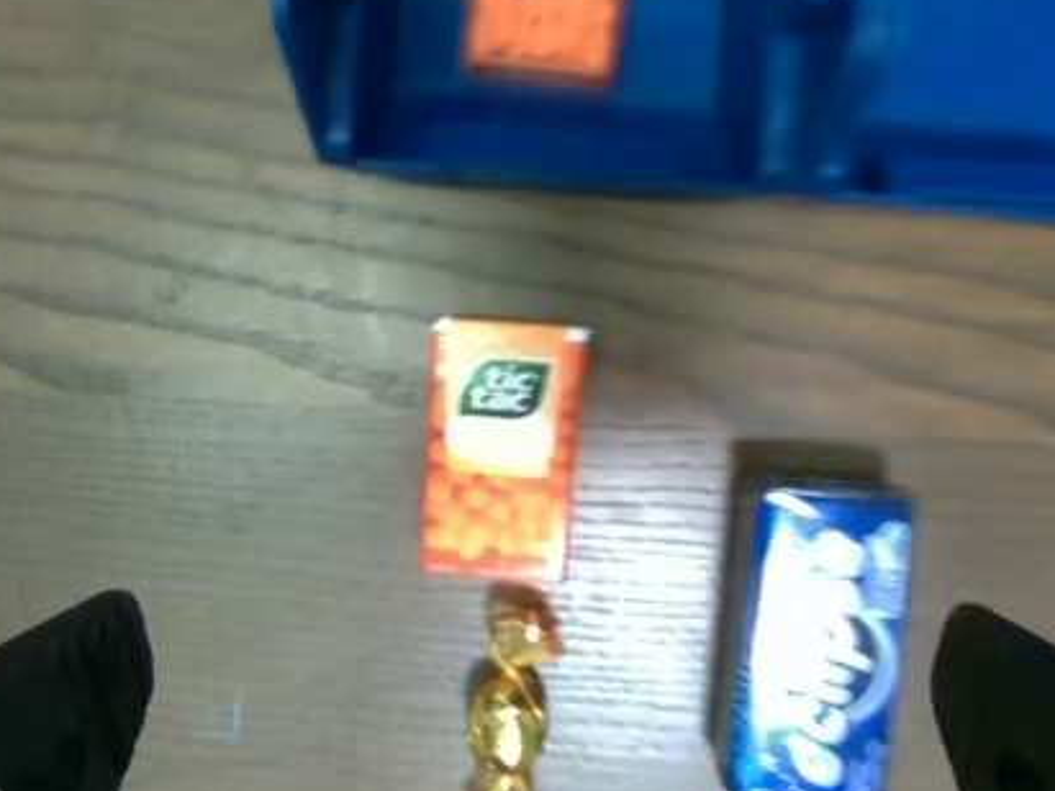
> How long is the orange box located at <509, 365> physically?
close to 0.064 m
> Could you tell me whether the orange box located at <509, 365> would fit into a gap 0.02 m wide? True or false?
false
